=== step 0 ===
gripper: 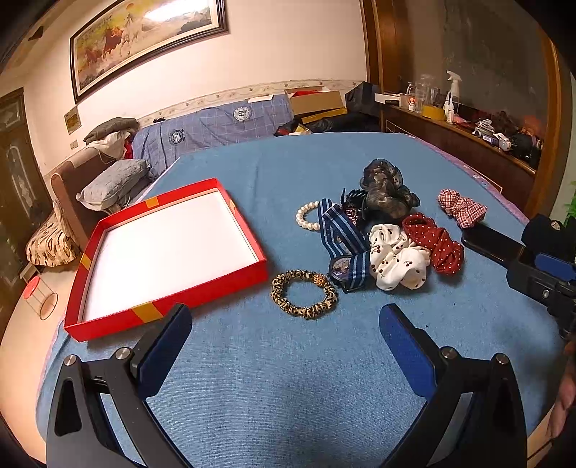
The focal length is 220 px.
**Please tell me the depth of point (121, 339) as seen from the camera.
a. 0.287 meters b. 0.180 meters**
b

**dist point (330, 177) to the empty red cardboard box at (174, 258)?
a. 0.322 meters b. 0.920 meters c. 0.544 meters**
a

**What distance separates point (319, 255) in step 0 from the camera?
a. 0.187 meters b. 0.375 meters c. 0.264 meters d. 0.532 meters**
c

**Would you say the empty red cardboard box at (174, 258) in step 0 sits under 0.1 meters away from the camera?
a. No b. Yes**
a

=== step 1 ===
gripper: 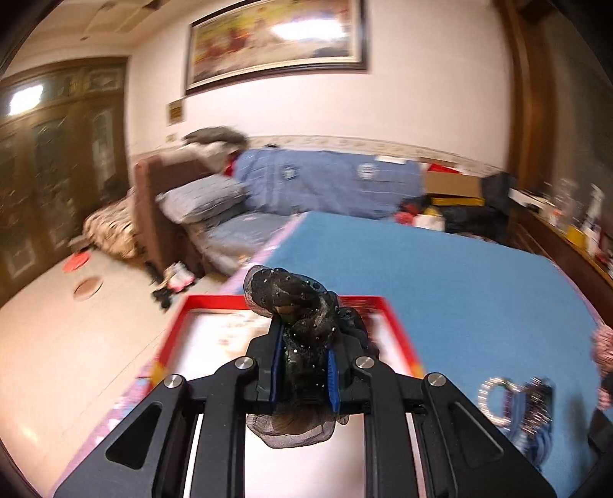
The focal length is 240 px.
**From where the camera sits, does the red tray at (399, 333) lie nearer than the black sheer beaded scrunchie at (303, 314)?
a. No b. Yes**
a

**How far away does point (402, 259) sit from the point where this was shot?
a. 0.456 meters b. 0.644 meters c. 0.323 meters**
a

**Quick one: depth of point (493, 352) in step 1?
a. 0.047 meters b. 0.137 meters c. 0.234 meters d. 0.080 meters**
c

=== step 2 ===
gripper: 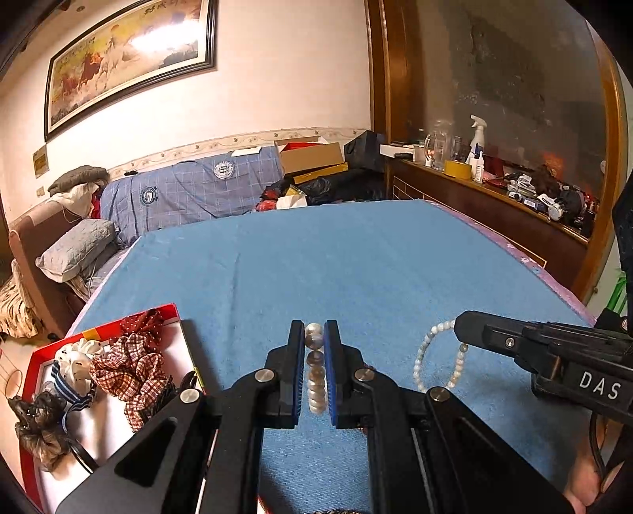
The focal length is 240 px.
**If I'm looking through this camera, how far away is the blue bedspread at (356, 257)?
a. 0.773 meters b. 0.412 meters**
b

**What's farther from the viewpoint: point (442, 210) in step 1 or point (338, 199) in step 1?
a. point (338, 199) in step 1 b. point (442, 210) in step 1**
a

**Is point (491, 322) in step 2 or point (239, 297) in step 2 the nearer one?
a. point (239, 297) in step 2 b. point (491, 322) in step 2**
b

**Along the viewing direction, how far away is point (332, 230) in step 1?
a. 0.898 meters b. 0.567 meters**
b

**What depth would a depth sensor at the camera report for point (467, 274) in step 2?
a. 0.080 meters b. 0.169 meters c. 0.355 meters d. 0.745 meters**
c

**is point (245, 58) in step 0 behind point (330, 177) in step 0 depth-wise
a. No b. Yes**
b

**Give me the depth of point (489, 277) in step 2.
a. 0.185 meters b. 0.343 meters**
b

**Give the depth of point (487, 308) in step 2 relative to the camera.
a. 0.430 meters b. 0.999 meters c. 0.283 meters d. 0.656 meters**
c

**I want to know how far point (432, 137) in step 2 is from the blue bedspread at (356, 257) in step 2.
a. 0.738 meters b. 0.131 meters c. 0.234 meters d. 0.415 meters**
a

